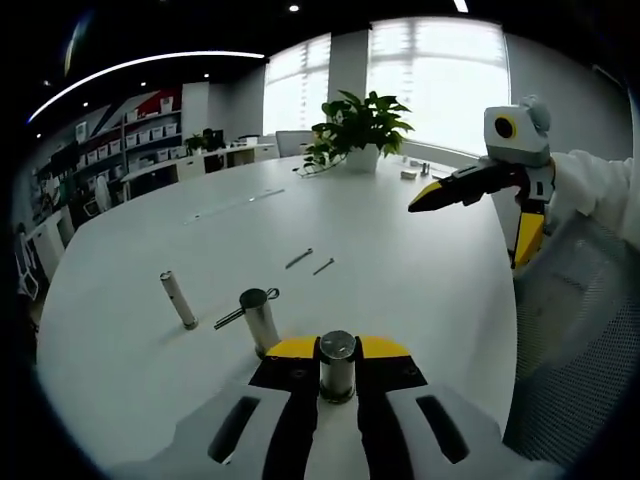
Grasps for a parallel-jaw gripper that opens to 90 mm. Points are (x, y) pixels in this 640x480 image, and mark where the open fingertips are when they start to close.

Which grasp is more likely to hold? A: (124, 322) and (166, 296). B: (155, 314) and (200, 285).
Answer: B

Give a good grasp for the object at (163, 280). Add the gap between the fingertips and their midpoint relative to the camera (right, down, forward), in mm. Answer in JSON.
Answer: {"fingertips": [[169, 315], [187, 287]], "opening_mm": 38, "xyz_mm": [-145, 52, 153]}

